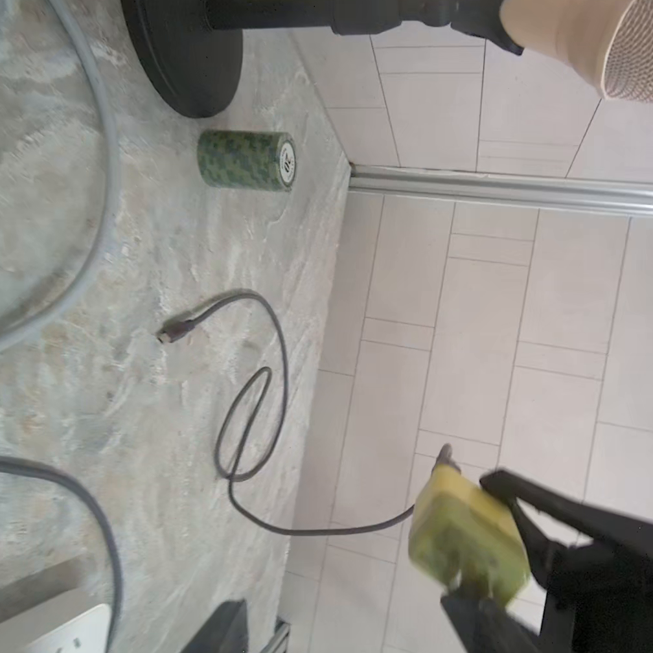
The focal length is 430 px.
Question: For the next grasp on the cream microphone, shift left or shift right?
Answer: Right, no doubt.

Question: For the next grasp on the black round-based stand near <188, 54>, shift left or shift right?
Answer: Left, no doubt.

Question: For the next grasp on the yellow charger block, shift left or shift right?
Answer: Right, no doubt.

Question: For the next grasp on the green can, shift left or shift right?
Answer: Left, no doubt.

Question: how far till the fingertips are even with the green can
Answer: Close to 0.285 m.

